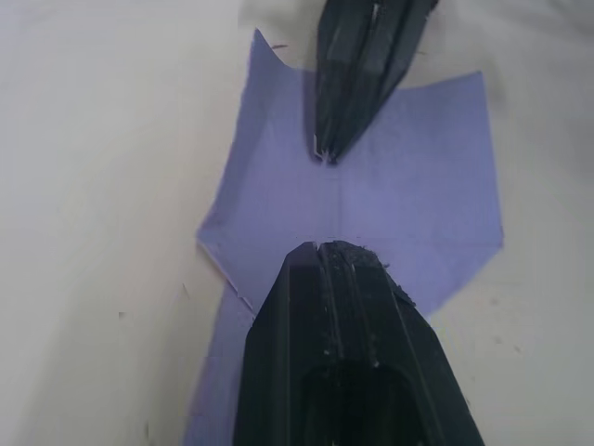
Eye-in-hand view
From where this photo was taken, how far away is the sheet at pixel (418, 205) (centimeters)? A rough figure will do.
Close to 12 centimeters.
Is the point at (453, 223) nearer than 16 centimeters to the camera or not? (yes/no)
Yes
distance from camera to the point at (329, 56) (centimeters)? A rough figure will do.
Roughly 12 centimeters.
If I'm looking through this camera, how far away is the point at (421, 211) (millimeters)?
The camera is 116 millimeters from the point at (421, 211).
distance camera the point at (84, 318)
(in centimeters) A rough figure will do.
Roughly 10 centimeters from the viewpoint.
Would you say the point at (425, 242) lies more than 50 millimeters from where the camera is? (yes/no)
Yes
